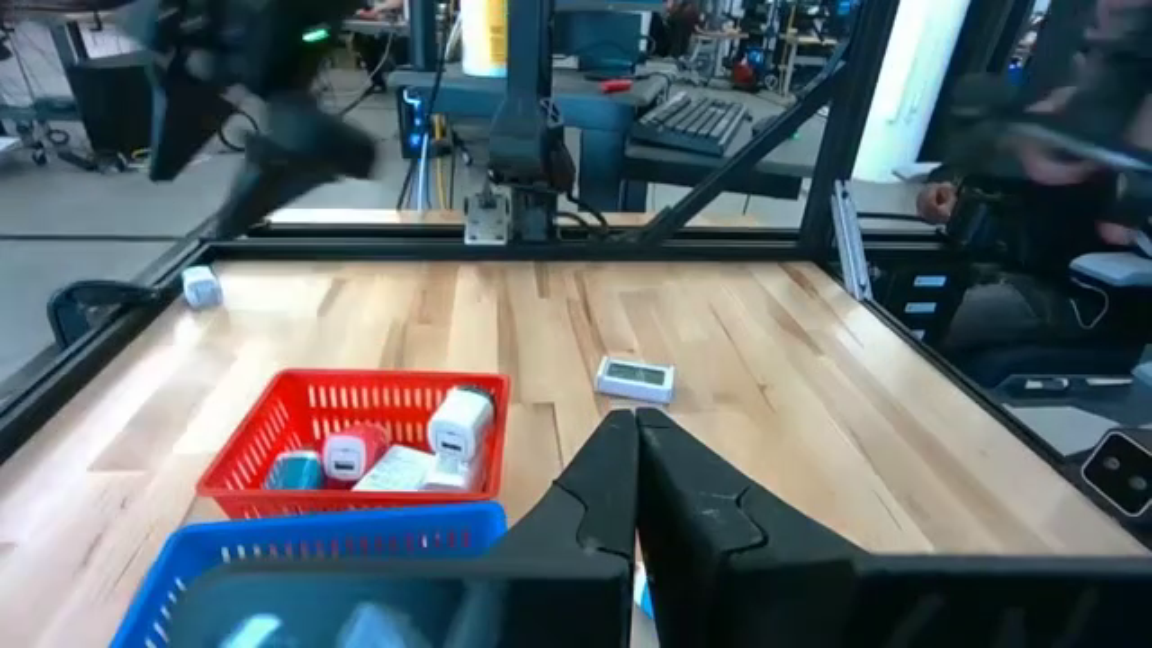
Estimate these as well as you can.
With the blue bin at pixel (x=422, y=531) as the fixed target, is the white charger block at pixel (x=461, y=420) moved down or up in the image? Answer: down
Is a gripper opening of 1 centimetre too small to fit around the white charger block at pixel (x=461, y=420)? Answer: Yes.
